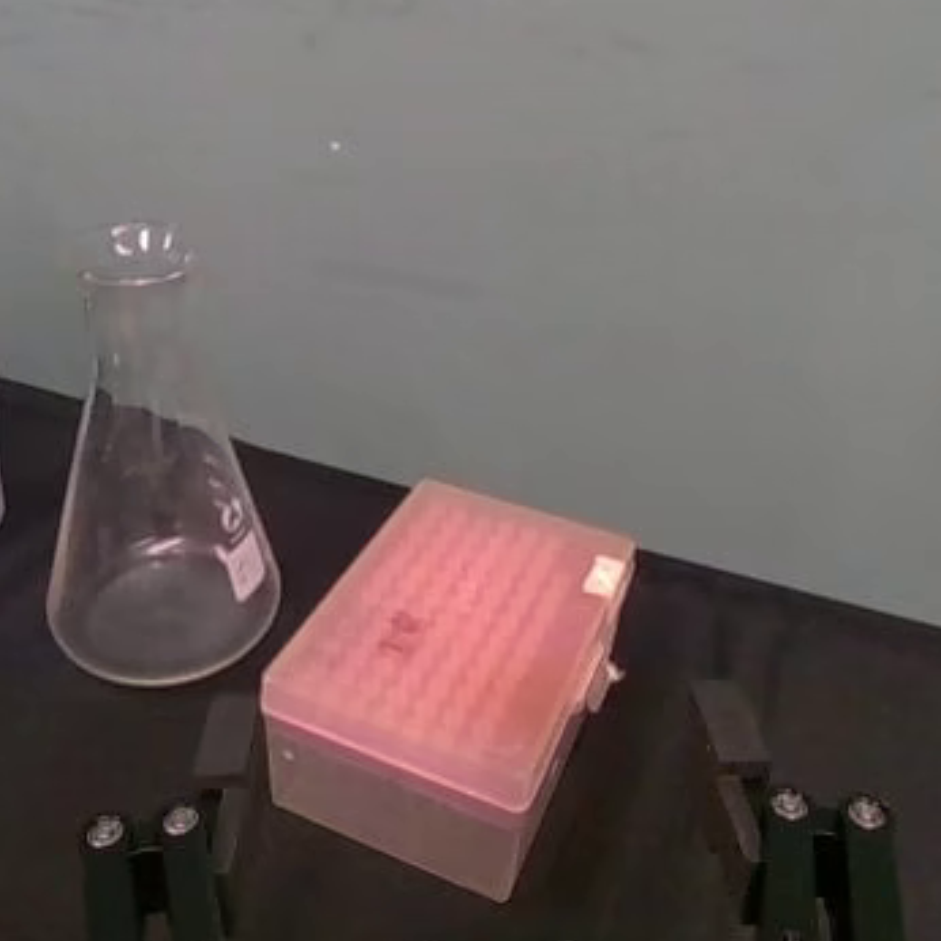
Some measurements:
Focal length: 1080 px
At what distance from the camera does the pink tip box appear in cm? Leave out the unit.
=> 31.8
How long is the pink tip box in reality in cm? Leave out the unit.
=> 12.5
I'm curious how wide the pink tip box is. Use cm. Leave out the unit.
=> 8.7
